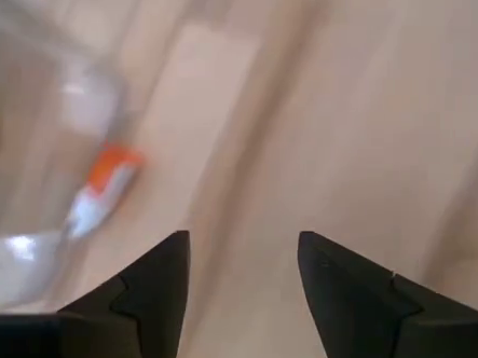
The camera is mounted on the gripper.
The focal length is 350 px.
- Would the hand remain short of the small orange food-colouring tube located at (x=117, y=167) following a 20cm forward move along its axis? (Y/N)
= N
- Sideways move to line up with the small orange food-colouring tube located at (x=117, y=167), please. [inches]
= left: 2.3
